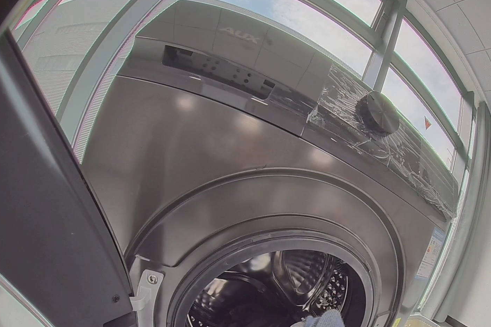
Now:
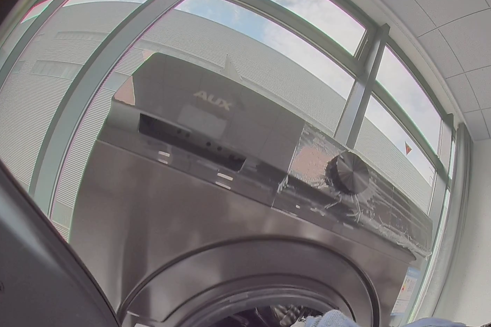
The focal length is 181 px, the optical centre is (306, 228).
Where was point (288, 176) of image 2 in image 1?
[317, 107]
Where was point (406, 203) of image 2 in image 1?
[433, 158]
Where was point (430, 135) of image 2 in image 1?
[450, 112]
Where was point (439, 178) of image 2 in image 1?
[459, 156]
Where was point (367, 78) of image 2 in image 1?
[384, 49]
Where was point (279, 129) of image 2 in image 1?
[307, 64]
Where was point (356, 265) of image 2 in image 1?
[384, 214]
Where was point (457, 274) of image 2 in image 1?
[472, 256]
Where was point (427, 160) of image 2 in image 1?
[447, 137]
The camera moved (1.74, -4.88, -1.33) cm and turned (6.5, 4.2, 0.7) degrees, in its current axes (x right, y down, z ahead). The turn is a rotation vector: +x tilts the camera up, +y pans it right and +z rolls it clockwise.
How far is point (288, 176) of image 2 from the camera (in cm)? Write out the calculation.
Match in image 1: (317, 107)
Lens distortion: too large to triangulate
Estimated depth ≈ 19.2 cm
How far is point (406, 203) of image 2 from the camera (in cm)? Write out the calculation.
Match in image 1: (433, 158)
Lens distortion: too large to triangulate
Estimated depth ≈ 31.3 cm
